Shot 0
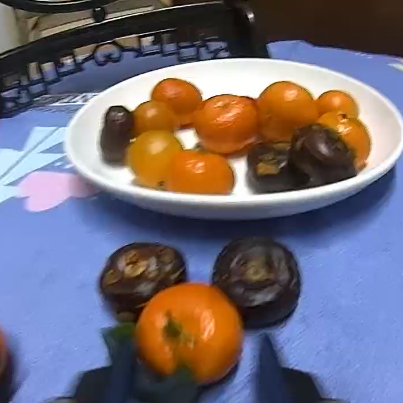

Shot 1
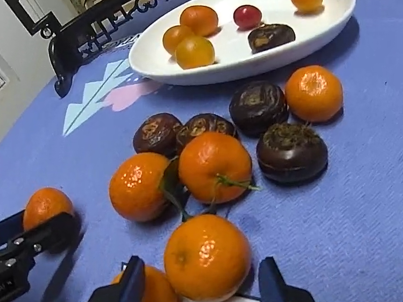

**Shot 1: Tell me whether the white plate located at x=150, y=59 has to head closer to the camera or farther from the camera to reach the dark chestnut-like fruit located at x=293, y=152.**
Closer

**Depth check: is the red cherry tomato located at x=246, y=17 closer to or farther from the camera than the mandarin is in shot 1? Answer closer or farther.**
Farther

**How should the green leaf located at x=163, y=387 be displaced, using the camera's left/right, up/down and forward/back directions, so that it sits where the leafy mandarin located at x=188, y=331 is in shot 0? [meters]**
0.009 m right, then 0.019 m up, then 0.004 m forward

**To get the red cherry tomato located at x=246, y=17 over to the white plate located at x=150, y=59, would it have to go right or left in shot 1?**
Left

